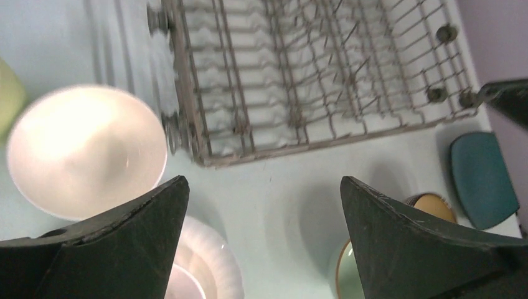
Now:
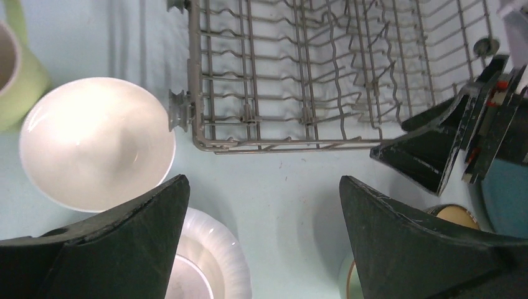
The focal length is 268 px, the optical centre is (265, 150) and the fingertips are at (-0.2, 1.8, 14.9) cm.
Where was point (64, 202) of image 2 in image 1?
[54, 211]
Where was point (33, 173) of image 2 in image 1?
[22, 183]
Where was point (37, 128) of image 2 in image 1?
[24, 137]
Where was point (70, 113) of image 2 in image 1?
[57, 122]
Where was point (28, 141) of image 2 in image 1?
[16, 152]
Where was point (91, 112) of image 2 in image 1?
[80, 121]
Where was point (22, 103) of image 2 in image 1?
[2, 113]
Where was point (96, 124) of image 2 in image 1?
[85, 132]
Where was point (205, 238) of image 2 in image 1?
[194, 243]
